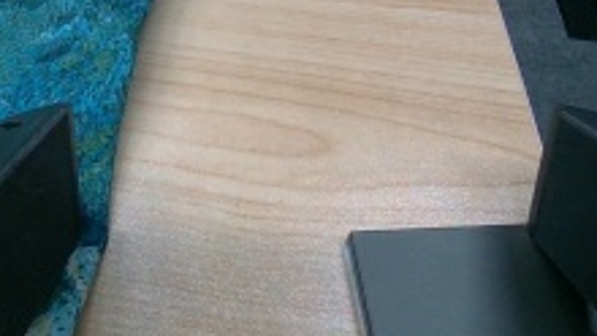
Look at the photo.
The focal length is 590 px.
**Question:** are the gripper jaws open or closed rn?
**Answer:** Open

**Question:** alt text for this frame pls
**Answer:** A wrist camera view of a wood-grain surface with a dark flat object between two black gripper fingers and blue-green textured material on the left.

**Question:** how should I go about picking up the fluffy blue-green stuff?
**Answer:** Pinch a bit of it and lift gently.

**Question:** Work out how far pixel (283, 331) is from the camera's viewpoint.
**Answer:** 9.6 cm

